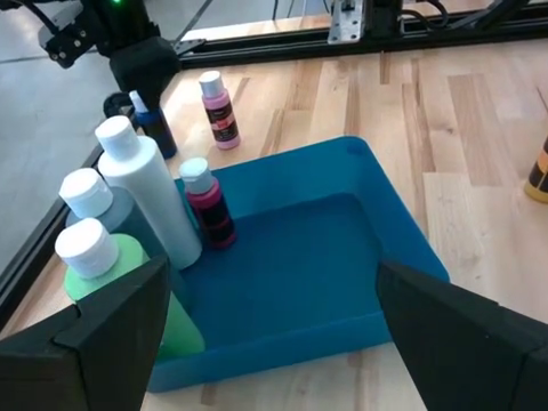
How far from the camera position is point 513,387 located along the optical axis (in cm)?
6.4

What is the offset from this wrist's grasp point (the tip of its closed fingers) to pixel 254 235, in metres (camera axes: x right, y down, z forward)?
(-0.022, 0.012, 0.277)

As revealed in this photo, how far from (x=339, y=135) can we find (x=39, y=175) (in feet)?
7.154

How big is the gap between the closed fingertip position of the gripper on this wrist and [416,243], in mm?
208

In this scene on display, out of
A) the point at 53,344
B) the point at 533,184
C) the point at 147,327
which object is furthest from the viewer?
the point at 533,184

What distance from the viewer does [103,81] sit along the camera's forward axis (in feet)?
9.074

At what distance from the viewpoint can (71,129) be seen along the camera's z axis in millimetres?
2360

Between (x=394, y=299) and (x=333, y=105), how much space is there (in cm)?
46.0

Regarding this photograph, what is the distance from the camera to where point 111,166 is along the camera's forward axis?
0.892ft

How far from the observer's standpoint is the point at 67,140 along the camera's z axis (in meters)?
2.279

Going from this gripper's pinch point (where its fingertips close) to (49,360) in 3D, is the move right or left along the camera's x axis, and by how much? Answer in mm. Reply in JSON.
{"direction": "left", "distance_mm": 32}

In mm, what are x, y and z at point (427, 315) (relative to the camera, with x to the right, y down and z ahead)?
(34, 25, 86)

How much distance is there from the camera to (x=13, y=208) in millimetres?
1908

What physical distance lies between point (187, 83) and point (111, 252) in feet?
1.667

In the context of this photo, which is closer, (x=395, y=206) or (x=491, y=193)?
(x=395, y=206)

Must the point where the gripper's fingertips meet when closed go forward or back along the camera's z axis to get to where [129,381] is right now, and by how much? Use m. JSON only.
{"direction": "back", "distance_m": 0.034}

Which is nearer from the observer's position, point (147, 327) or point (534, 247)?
point (147, 327)

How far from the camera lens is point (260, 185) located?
38.4 cm

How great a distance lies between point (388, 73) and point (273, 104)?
6.87 inches

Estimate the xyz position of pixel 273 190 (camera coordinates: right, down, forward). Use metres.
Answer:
(-0.002, -0.016, 0.390)

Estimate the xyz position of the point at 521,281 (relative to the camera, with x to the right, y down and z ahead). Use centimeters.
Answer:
(19.9, 6.2, 31.6)

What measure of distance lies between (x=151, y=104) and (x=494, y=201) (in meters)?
0.380

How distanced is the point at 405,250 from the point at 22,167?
2510 millimetres

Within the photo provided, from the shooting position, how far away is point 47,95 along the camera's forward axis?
2769 mm

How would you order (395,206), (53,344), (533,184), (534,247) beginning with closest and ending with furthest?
(53,344)
(395,206)
(534,247)
(533,184)

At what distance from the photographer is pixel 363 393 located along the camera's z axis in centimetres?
27.2
